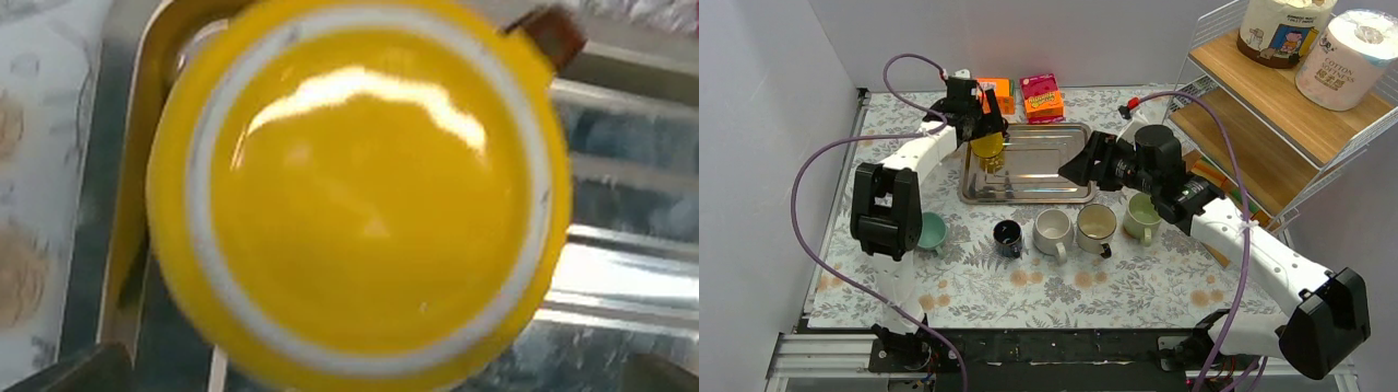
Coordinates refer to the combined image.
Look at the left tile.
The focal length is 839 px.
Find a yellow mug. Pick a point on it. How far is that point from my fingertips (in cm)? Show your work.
Where the fingertips would meet: at (374, 369), depth ≈ 14.9 cm
Yellow mug: at (359, 218), depth ≈ 15.6 cm
Forward = object depth − fingertip depth = 15.6 − 14.9 = 0.7 cm
Right of the fingertips ≈ -0.3 cm
Down from the fingertips ≈ -2.7 cm
Straight-line distance = √(forward² + right² + down²) = √(0.7² + (-0.3)² + (-2.7)²) = 2.8 cm
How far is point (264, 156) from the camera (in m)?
0.152
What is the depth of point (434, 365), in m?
0.159
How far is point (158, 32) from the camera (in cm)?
22.0
